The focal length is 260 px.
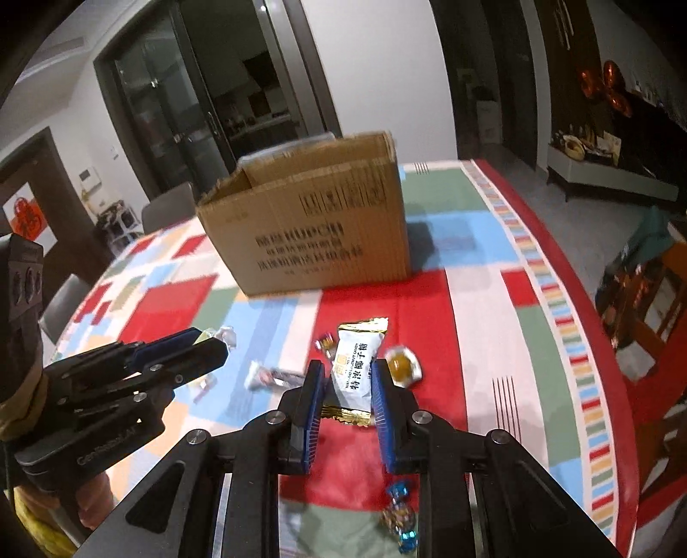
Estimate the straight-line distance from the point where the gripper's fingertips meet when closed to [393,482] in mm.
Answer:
122

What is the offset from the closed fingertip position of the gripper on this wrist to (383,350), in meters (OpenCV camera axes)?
(0.035, 0.018, 0.130)

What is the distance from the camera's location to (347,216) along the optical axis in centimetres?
25.4

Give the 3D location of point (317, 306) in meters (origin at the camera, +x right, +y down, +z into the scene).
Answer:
(-0.037, 0.013, 0.325)

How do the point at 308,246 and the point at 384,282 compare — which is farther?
the point at 384,282

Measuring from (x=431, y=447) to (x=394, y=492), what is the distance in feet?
0.455

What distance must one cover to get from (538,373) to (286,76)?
69.66 inches

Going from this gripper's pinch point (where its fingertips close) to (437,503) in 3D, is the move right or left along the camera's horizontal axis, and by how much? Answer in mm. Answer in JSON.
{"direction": "right", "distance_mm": 20}

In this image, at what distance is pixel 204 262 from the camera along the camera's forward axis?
0.496 m

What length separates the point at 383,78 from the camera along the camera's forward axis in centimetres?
95.3

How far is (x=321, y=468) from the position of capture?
19.0 centimetres

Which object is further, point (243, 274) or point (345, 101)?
point (345, 101)

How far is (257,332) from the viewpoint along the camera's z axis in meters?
0.318

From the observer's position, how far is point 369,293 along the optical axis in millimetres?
319

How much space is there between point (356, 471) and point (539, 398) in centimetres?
17.1

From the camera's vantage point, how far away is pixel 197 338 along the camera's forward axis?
16.1 cm

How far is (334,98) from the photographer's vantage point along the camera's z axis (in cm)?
106.1

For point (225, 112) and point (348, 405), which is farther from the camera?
point (225, 112)

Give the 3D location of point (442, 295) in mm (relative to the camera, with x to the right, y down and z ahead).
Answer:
(108, -1, 289)

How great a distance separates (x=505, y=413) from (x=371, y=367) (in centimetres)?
15.4

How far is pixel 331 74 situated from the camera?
961 mm

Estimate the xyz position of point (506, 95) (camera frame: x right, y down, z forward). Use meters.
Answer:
(1.834, -2.320, 1.981)

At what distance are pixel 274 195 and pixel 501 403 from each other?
287mm

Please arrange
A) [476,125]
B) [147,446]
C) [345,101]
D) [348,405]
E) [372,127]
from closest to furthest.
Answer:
1. [348,405]
2. [147,446]
3. [345,101]
4. [372,127]
5. [476,125]

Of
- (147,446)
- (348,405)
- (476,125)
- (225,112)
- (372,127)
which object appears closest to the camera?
(348,405)

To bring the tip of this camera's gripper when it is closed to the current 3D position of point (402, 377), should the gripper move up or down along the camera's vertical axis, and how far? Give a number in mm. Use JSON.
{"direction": "down", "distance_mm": 36}

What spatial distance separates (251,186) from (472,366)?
39.9 cm
